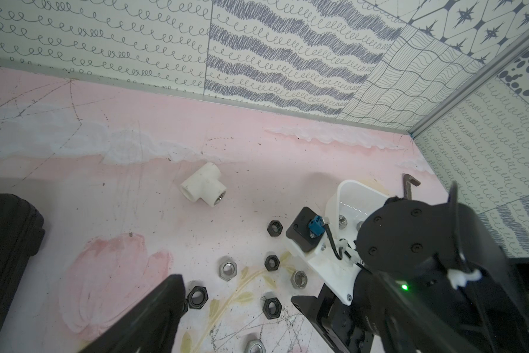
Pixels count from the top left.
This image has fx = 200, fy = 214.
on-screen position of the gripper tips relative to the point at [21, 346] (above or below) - above
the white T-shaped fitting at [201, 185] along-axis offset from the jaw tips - 20.9 centimeters
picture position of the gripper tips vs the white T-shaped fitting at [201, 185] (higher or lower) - lower
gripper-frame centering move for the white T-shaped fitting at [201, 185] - 12.0 centimeters left, then 7.0 centimeters down
